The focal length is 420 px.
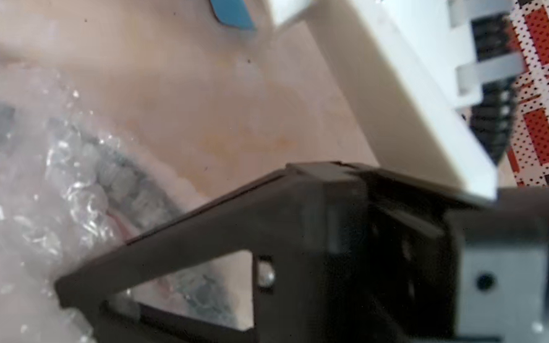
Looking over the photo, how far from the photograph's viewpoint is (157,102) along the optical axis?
0.621 ft

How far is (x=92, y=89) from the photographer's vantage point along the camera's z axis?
16.2cm

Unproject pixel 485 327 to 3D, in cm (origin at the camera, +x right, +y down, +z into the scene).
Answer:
(3.5, 2.6, 8.3)

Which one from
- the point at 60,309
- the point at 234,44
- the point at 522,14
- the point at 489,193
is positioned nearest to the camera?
the point at 489,193

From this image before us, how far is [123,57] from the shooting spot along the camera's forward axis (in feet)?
0.59

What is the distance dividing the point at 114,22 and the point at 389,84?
0.13 m

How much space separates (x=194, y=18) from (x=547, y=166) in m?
0.58

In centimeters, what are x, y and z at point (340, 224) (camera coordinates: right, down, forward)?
(1.4, 1.2, 10.2)

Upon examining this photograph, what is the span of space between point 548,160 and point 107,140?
2.138ft

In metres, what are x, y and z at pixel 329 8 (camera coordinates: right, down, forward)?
(0.012, -0.037, 0.112)

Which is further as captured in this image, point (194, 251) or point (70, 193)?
point (70, 193)

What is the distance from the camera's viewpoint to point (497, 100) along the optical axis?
0.12m

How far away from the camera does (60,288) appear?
121mm

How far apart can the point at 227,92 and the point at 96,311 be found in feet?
0.46

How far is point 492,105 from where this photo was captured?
0.12 meters

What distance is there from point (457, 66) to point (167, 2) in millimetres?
152

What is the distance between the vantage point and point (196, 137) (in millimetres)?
203

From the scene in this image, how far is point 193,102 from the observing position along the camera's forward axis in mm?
208

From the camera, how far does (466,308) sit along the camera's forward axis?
0.08 meters

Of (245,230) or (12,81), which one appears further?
(12,81)

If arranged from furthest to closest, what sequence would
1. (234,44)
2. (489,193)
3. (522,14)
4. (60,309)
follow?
(522,14) → (234,44) → (60,309) → (489,193)

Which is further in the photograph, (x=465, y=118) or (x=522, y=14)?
(x=522, y=14)
